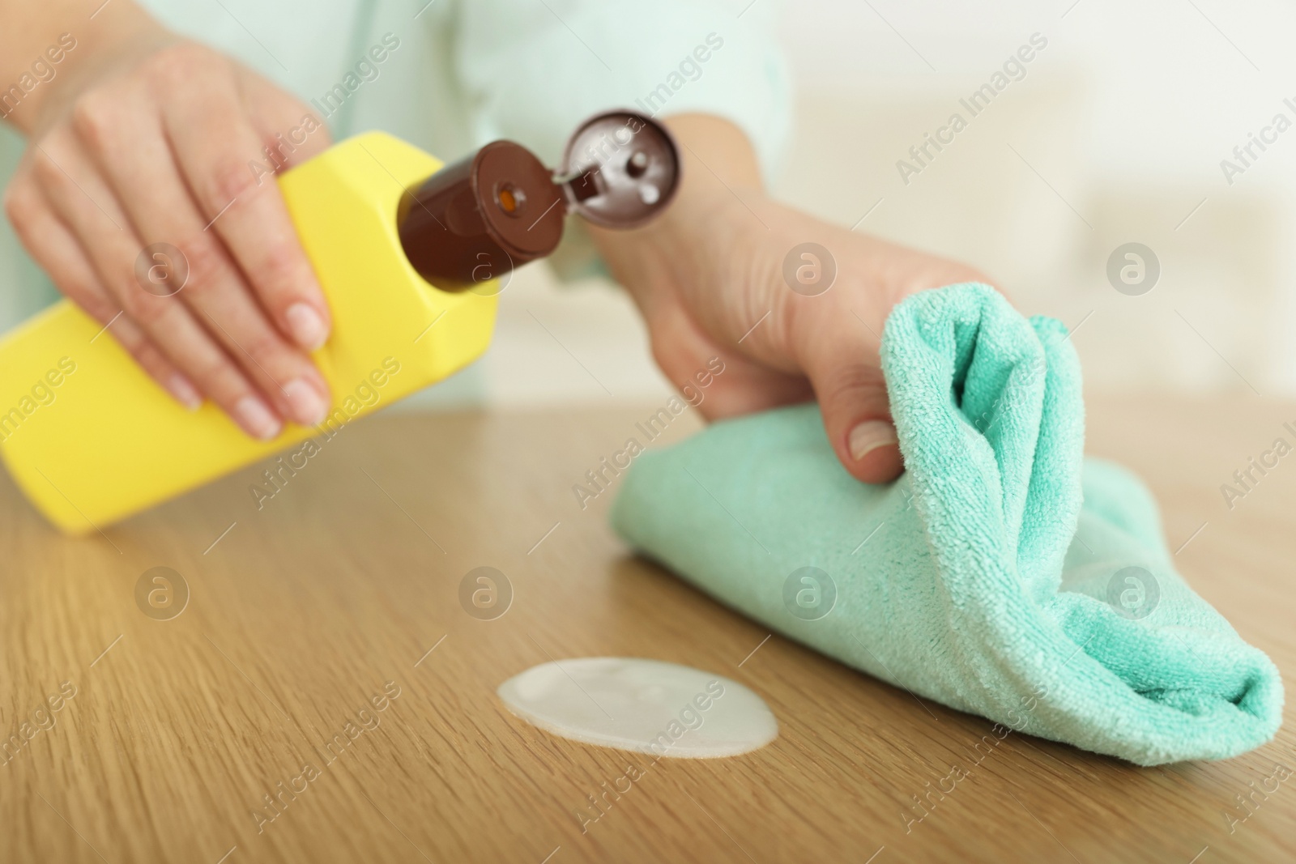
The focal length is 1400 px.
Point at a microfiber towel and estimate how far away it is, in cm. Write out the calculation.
Position in the image: (965, 548)
Edges: (643, 455), (1281, 693)
Apparent size = √((1281 − 643)² + (693 − 455)²) = 681 px
Physical size ≈ 17.8 cm
Depth = focal length × physical size / apparent size = 1400 × 17.8 / 681 = 36.6 cm
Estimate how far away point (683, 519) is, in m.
0.458
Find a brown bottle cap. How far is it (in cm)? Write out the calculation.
Position in the image: (535, 200)
Edges: (402, 244), (677, 151)
Apparent size = √((677 − 402)² + (244 − 151)²) = 290 px
Physical size ≈ 8.6 cm
Depth = focal length × physical size / apparent size = 1400 × 8.6 / 290 = 41.5 cm
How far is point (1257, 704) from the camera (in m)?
0.336
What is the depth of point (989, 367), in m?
0.371
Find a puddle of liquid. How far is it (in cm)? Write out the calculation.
Position in the image: (641, 706)
Edges: (499, 688), (777, 725)
Apparent size = √((777 − 499)² + (725 − 688)²) = 280 px
Physical size ≈ 7.4 cm
Depth = focal length × physical size / apparent size = 1400 × 7.4 / 280 = 37.0 cm
